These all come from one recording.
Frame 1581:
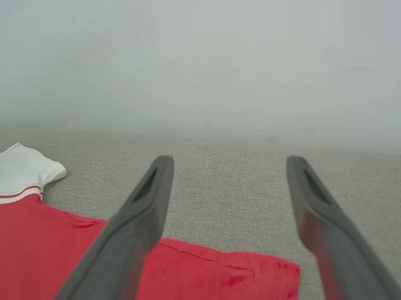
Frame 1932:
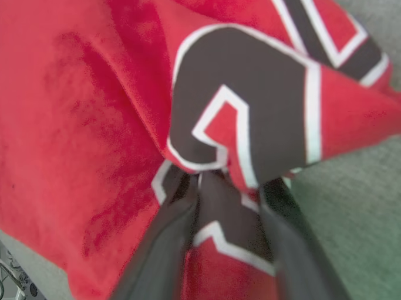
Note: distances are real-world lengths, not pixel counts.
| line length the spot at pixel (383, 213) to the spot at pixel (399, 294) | 2.2 centimetres. |
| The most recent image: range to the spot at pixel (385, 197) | 7.5 centimetres. |
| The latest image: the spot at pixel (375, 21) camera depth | 7.4 centimetres. |
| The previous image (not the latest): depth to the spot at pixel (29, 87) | 66.7 centimetres. |
